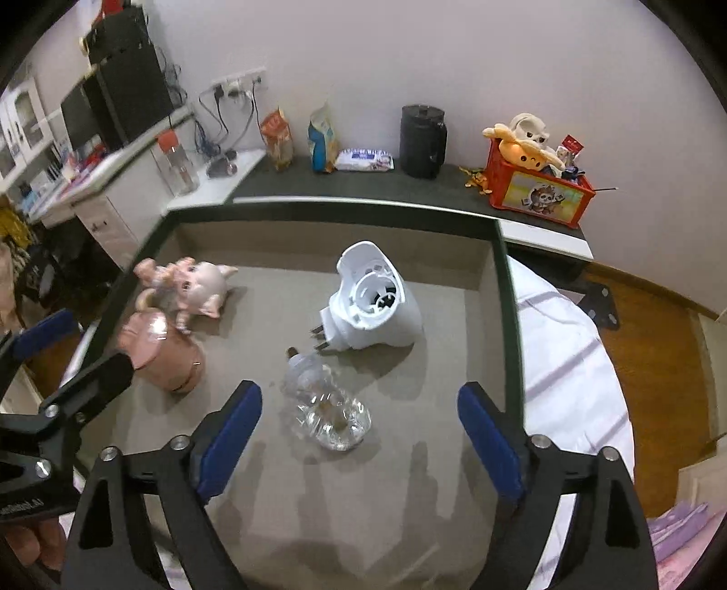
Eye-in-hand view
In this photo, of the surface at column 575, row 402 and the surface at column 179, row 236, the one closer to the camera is the surface at column 575, row 402.
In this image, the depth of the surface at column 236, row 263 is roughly 231mm.
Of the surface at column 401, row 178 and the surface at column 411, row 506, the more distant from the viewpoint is the surface at column 401, row 178.
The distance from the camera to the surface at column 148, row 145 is 638mm.
